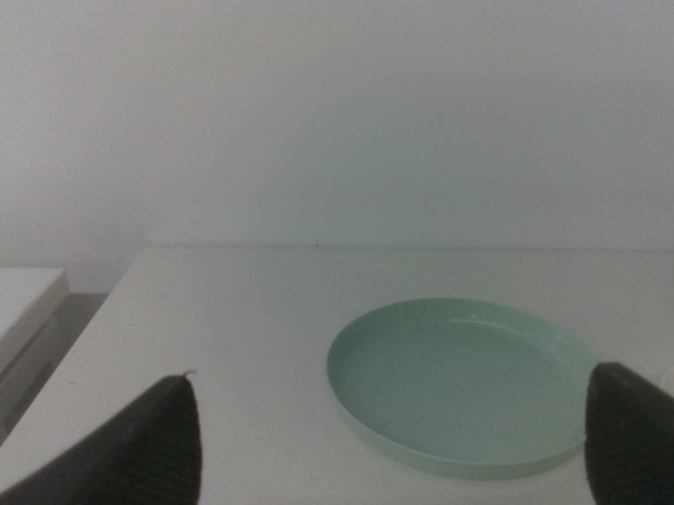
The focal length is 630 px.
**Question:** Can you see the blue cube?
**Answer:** No

